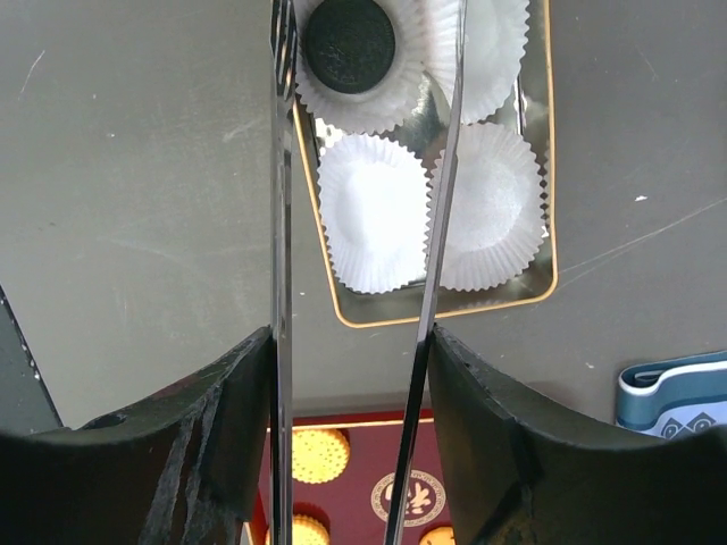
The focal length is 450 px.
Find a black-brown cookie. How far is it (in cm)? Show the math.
Position in the image: (350, 45)
Opposite edges: (302, 47), (394, 47)
Apparent size = 394 - 302 = 92 px
Physical size: about 4.6 cm
Distance = focal length * physical size / apparent size = 450 * 4.6 / 92 = 22.5 cm
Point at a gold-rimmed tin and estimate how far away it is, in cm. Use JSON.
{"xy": [548, 170], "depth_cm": 21.3}
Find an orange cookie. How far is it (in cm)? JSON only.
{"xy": [320, 454], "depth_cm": 30.8}
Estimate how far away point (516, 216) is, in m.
0.235
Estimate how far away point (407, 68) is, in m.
0.222
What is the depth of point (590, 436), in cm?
6.4
